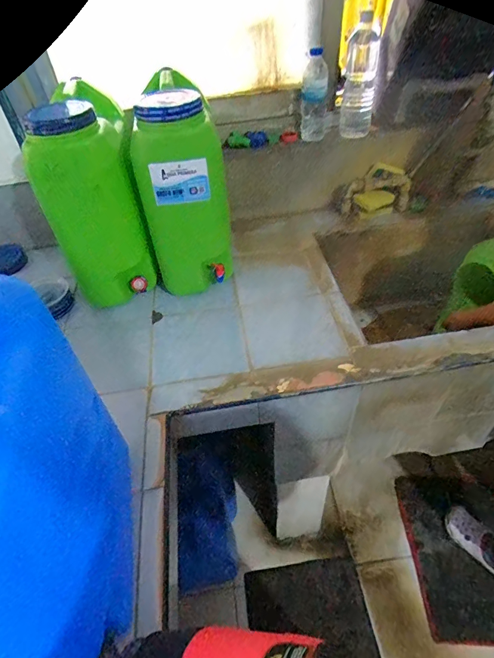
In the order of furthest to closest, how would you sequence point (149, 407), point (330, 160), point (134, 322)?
1. point (330, 160)
2. point (134, 322)
3. point (149, 407)

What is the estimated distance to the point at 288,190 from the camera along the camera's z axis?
111.8cm

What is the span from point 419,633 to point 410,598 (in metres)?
0.088

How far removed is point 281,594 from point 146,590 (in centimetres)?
87.9

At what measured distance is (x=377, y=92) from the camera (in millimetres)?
1020

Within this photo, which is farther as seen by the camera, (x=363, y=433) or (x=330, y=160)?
(x=330, y=160)

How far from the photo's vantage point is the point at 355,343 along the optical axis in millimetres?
801

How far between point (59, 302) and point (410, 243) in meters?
0.954

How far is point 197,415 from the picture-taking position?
28.60 inches

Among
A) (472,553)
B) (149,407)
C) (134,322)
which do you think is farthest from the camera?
(472,553)

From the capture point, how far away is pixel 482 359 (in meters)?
0.746

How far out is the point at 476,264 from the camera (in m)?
0.882

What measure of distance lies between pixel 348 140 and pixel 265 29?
1.112 ft

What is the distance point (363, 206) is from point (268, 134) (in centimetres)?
33.4

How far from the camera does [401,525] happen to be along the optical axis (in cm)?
134.6

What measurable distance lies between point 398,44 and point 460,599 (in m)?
1.504

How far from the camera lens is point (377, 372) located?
2.454 ft

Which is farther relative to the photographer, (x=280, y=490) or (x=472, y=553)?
(x=472, y=553)

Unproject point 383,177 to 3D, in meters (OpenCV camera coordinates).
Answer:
(0.363, -0.401, 1.045)

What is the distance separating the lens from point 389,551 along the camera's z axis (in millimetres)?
1306

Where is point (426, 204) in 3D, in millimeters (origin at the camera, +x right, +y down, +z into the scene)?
(528, -366, 1160)

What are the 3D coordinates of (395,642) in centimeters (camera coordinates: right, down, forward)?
(43.0, 90.8, 114.2)
